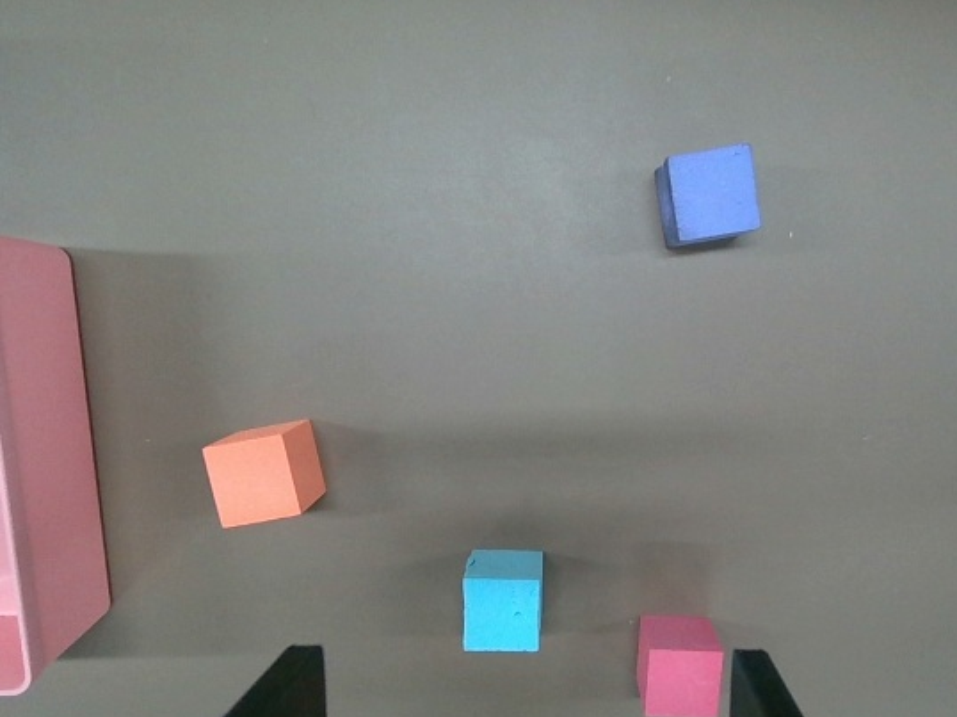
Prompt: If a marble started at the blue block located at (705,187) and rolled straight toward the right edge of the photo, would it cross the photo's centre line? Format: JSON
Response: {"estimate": "no"}

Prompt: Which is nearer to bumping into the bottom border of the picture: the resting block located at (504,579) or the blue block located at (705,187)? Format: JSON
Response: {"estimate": "the resting block"}

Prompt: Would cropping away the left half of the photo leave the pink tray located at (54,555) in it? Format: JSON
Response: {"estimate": "no"}

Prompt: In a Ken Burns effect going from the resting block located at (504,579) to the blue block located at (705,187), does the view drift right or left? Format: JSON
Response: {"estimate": "right"}

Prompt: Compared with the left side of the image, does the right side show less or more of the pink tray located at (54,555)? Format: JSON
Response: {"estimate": "less"}

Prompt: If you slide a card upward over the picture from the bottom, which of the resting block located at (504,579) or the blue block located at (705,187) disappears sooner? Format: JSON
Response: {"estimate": "the resting block"}

